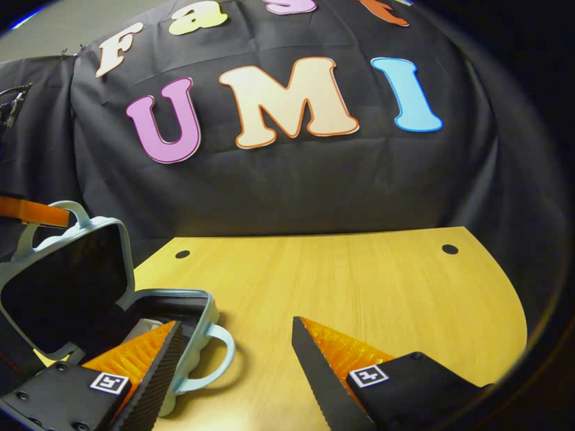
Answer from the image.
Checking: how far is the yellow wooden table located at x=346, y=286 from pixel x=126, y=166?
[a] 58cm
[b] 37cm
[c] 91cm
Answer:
c
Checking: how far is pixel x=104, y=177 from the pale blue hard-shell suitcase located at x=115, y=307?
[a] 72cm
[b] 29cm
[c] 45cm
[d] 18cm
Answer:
a
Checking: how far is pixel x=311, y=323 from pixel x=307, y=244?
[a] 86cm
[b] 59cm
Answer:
b
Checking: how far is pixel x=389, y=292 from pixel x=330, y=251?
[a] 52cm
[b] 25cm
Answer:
b
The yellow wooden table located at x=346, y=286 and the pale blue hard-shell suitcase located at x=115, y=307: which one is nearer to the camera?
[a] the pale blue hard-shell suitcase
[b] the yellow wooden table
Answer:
a
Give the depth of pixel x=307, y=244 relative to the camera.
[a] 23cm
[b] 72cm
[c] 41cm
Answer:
b
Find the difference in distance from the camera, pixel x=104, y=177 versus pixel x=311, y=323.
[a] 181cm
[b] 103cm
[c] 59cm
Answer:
c
